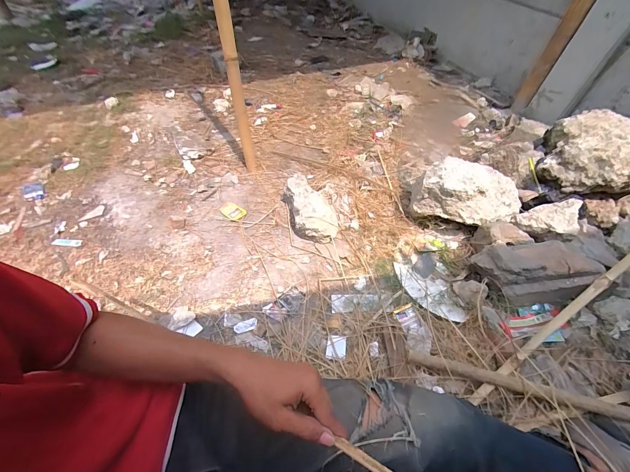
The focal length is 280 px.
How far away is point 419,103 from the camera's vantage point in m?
1.675

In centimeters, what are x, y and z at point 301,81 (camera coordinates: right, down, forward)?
(-8.2, -94.5, 171.0)

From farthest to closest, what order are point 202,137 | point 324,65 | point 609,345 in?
1. point 324,65
2. point 202,137
3. point 609,345

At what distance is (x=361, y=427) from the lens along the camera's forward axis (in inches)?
16.61

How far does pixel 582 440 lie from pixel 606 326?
35.5 centimetres

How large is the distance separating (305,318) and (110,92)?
168.9cm

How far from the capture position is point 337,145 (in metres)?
1.390

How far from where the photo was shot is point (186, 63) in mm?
1796

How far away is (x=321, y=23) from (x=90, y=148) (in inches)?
78.37

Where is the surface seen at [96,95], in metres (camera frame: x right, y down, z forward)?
(-1.189, -0.765, 1.521)

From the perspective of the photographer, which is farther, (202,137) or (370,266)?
(202,137)

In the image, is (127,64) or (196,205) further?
(127,64)

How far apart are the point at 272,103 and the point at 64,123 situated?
1025mm

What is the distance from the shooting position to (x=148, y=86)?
1.599 m

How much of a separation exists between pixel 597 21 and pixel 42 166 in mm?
2374

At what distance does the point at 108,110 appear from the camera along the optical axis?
56.54 inches

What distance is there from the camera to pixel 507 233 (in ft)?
2.903

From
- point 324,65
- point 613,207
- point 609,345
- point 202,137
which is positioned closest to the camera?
point 609,345

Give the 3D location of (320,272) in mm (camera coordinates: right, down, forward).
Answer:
(19, 127, 983)

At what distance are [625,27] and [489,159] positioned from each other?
653 millimetres

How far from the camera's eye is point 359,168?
1.277 meters

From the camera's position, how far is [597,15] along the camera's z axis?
1.100m

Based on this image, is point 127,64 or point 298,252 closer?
point 298,252
